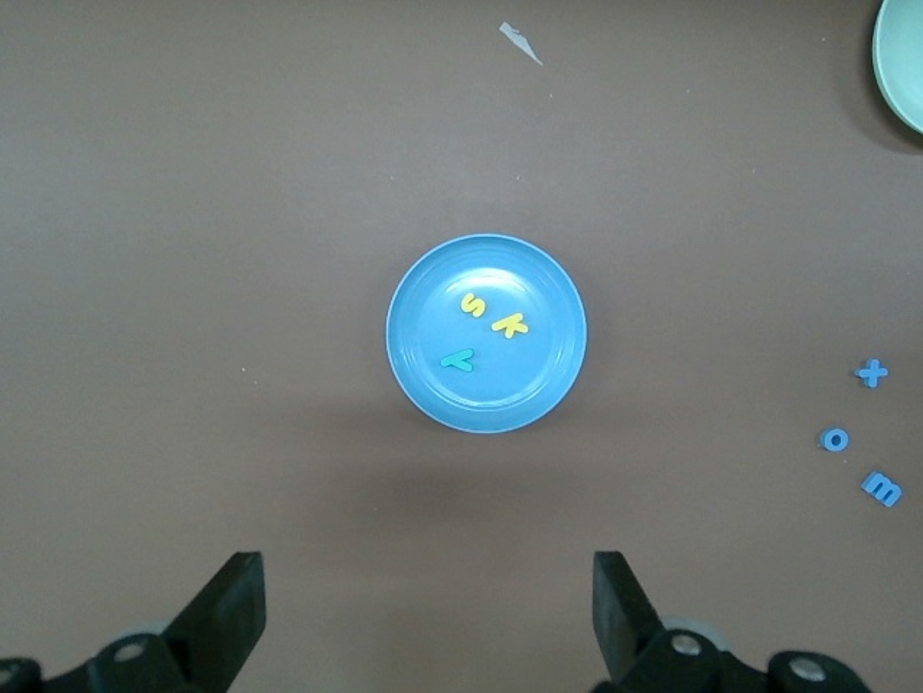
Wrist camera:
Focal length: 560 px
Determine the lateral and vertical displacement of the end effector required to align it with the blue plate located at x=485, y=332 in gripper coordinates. Right 0.029 m and up 0.047 m.
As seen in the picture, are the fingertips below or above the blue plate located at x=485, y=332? Below.
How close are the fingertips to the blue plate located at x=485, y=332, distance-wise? About 0.414 m.
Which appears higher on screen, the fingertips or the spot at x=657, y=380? The spot at x=657, y=380.
